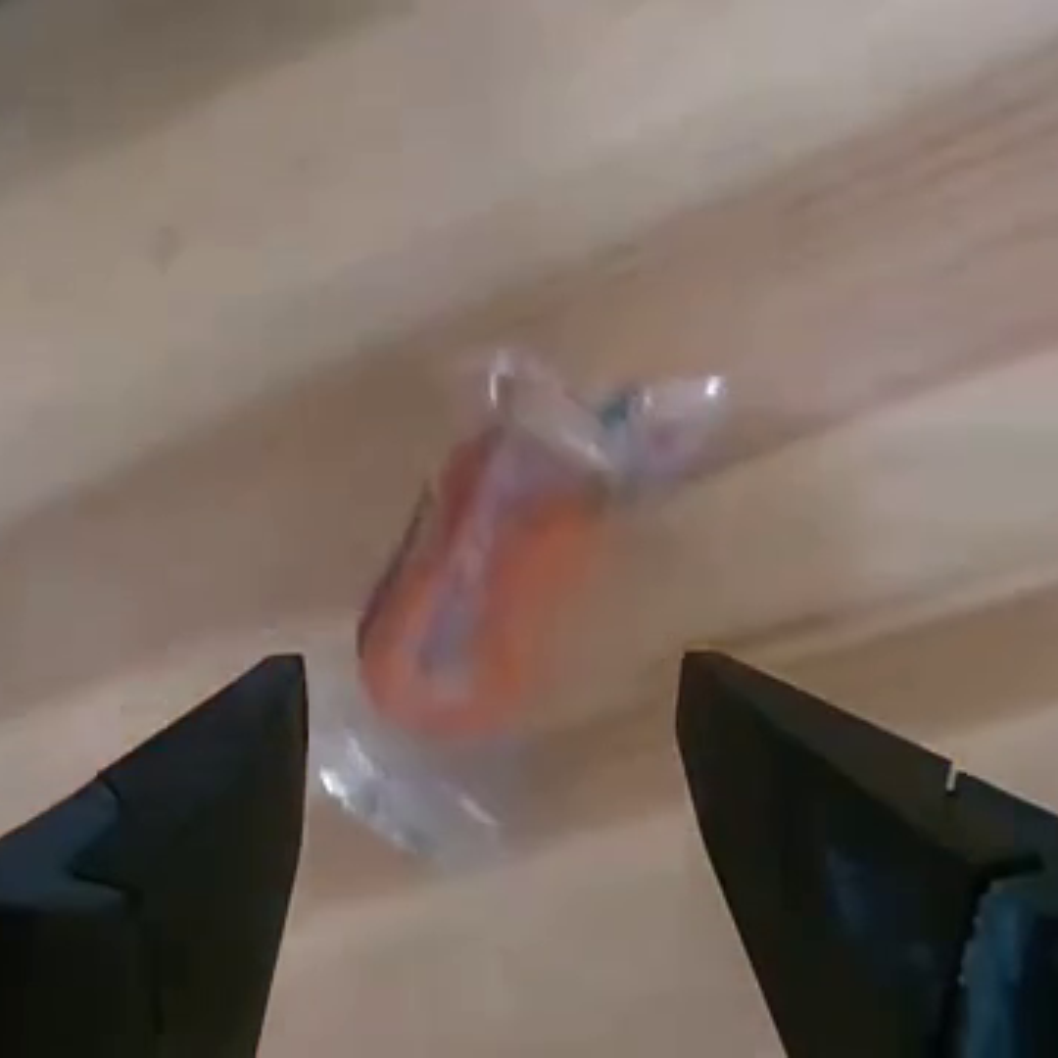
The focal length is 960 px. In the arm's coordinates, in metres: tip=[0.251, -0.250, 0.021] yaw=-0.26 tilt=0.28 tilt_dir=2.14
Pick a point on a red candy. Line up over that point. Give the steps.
Red candy: at (471, 598)
Where the gripper would land: (536, 628)
Offset right in the picture ≈ -0.009 m
Offset up in the picture ≈ 0.004 m
Picture right, in the arm's axes = (cos(yaw), sin(yaw)) = (cos(-0.26), sin(-0.26)) = (0.966, -0.257)
Picture up, in the arm's axes = (-sin(yaw), cos(yaw)) = (0.257, 0.966)
Move = offset right * picture right + offset up * picture up = -0.009 * (0.966, -0.257) + 0.004 * (0.257, 0.966) = (-0.008, 0.006) m
Goal = tip + move = (0.251, -0.250) + (-0.008, 0.006) = (0.243, -0.244) m
Distance to move = sqrt((-0.008)^2 + 0.006^2) = 0.010 m
Already lined up (within 0.02 m)? 0.010 < 0.02, so yes
